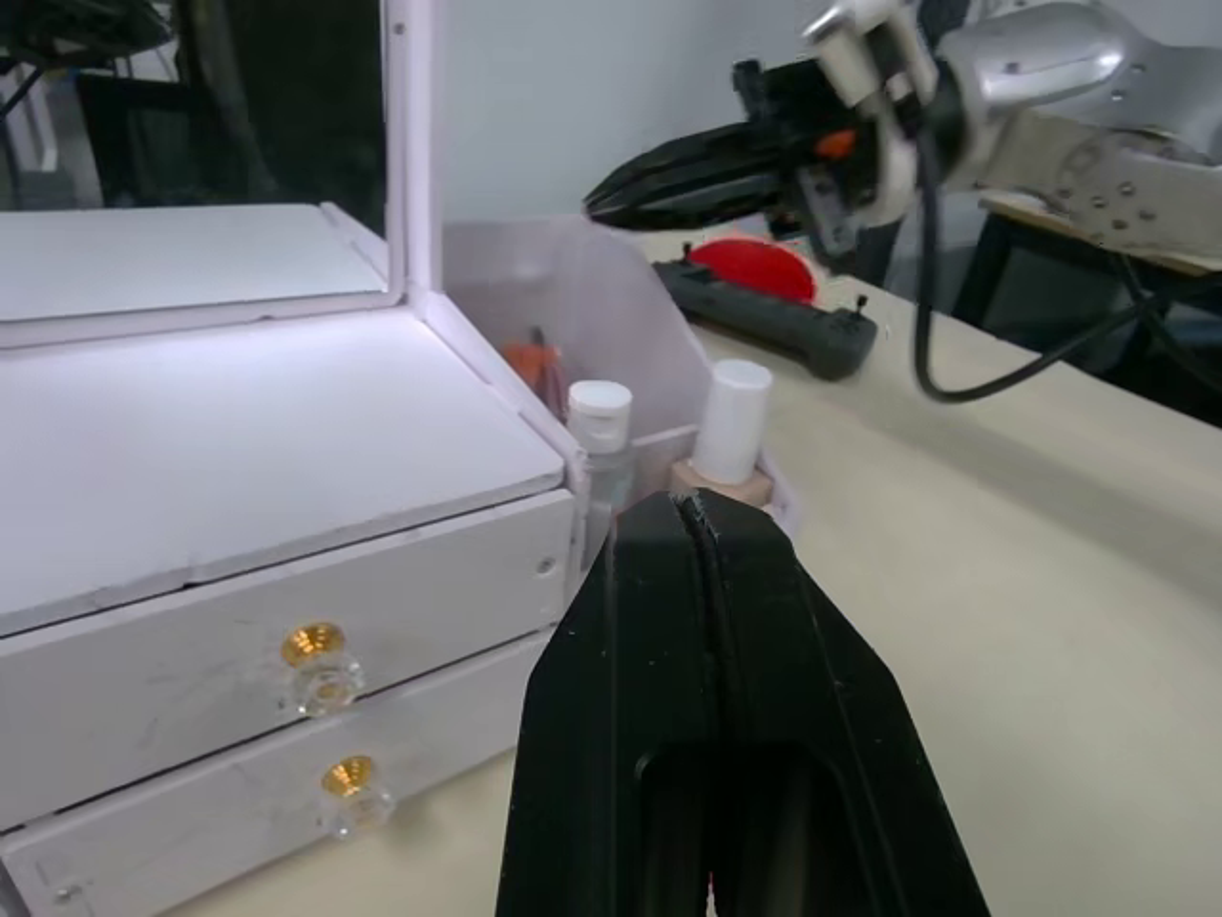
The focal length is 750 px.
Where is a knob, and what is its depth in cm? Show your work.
Pixel: (329, 679)
Opposite edges: (292, 673), (358, 663)
Apparent size = sqrt((358 - 292)**2 + (673 - 663)**2) = 67 px
Physical size ~ 1.6 cm
Distance from the camera = focal length * physical size / apparent size = 750 * 1.6 / 67 = 17.9 cm
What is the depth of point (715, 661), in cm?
6.5
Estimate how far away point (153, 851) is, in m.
0.188
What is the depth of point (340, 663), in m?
0.191
